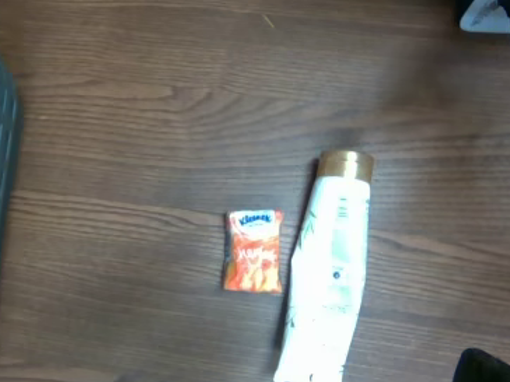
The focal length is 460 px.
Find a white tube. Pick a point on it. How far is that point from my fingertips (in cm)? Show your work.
Where the fingertips would meet: pixel (200, 375), depth ≈ 9.5 cm
White tube: pixel (332, 245), depth ≈ 39.8 cm
Forward = object depth - fingertip depth = 39.8 - 9.5 = 30.3 cm
Right of the fingertips ≈ 11.3 cm
Down from the fingertips ≈ -0.6 cm
Straight-line distance = √(forward² + right² + down²) = √(30.3² + 11.3² + (-0.6)²) = 32.3 cm
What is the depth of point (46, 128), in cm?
46.1
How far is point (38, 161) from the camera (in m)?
0.457
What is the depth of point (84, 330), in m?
0.433
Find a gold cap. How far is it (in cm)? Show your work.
Location: (341, 163)
Edge pixels: (320, 161), (371, 168)
Size in the image = √((371 - 320)² + (168 - 161)²) = 51 px
Actual size ≈ 4.6 cm
Distance from the camera = focal length · actual size / size in the image = 460 · 4.6 / 51 = 41.5 cm
